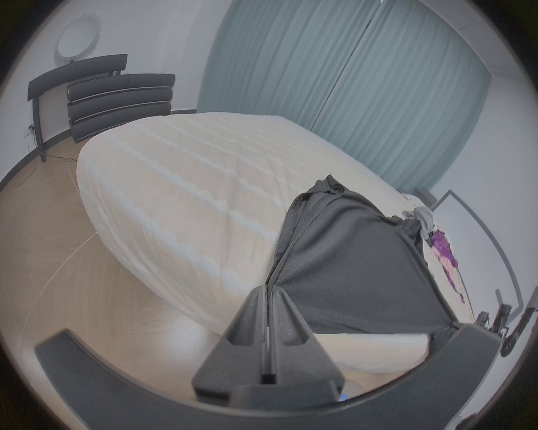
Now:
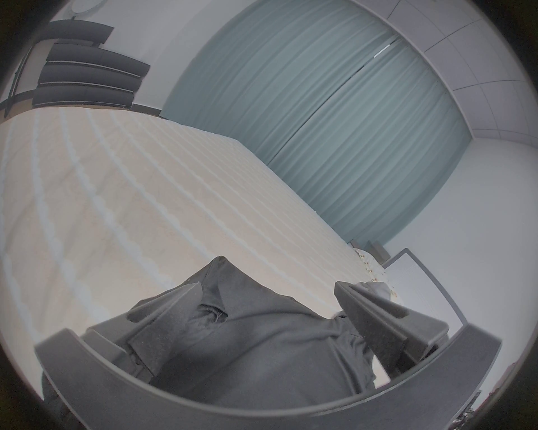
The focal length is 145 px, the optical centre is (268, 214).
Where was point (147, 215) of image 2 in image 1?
[291, 163]
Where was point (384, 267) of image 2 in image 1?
[432, 209]
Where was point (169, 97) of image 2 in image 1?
[200, 97]
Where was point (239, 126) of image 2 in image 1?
[275, 104]
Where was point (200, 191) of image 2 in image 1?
[298, 153]
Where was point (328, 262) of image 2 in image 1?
[380, 195]
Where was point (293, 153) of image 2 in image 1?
[330, 117]
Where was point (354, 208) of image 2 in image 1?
[395, 157]
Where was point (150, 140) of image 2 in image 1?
[251, 130]
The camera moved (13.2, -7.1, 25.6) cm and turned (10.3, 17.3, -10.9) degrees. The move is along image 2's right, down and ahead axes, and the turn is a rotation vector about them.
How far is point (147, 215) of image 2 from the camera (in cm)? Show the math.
In image 1: (291, 163)
Lens distortion: too large to triangulate
Estimated depth ~ 17.0 cm
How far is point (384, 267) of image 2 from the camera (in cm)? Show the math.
In image 1: (432, 209)
Lens distortion: too large to triangulate
Estimated depth ~ 125.8 cm
